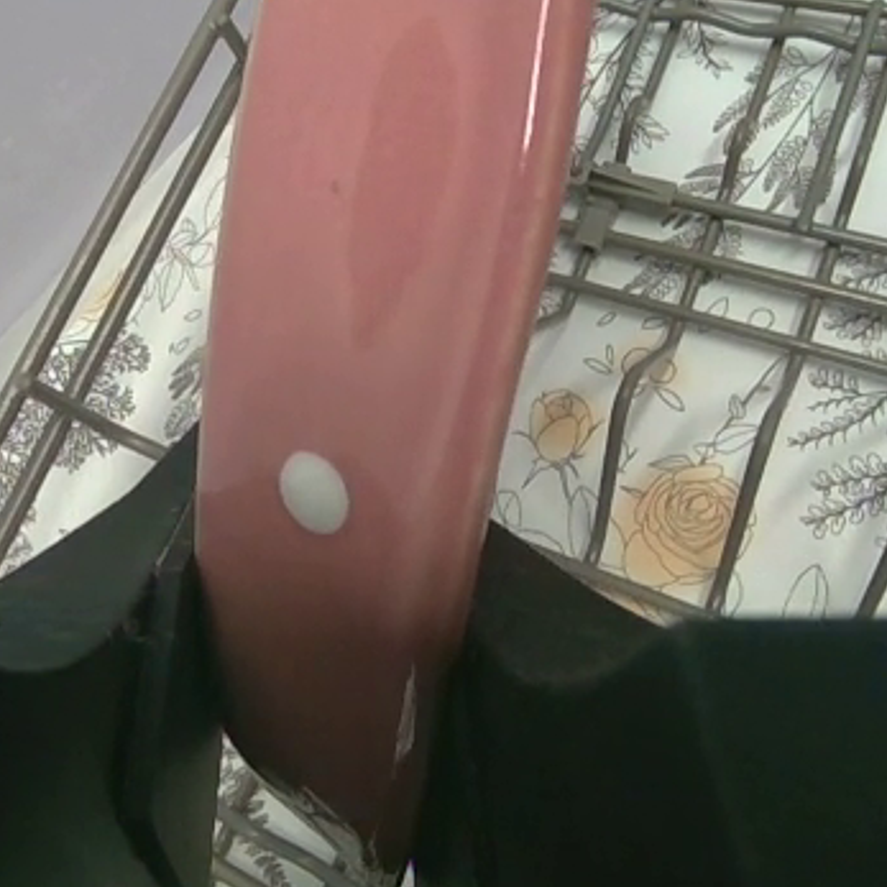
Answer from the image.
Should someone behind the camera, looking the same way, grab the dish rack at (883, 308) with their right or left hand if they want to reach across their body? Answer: left
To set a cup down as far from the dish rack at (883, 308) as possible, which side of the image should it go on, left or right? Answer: left
